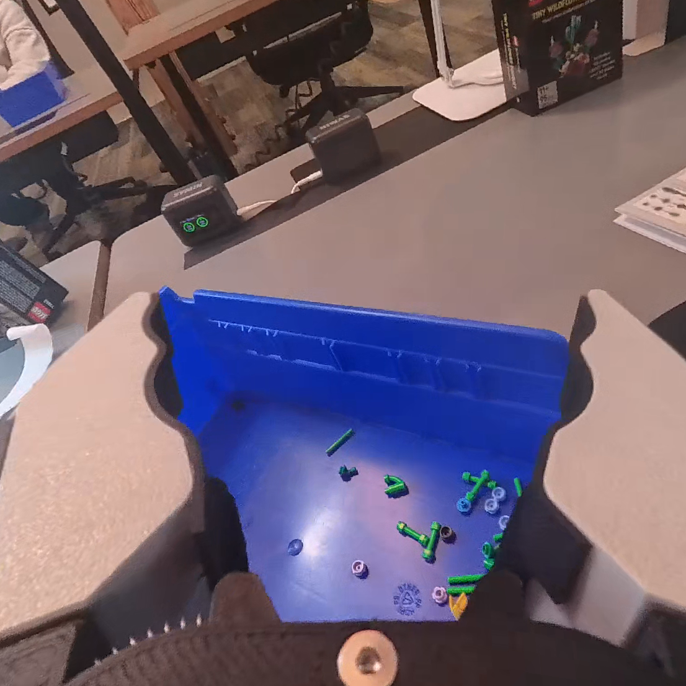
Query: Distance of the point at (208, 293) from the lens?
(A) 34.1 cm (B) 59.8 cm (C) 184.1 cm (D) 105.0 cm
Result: A
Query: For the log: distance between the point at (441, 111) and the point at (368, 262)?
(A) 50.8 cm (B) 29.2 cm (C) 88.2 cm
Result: B
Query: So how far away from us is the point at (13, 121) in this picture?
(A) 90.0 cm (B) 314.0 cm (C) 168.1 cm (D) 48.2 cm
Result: C
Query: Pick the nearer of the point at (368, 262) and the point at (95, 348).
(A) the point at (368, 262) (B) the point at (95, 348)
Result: B
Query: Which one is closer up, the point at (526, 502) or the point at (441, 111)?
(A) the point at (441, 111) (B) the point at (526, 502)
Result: B
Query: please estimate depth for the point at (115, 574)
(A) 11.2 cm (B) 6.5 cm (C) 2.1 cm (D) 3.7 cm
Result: B
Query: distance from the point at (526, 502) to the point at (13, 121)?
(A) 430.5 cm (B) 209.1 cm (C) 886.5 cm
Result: B
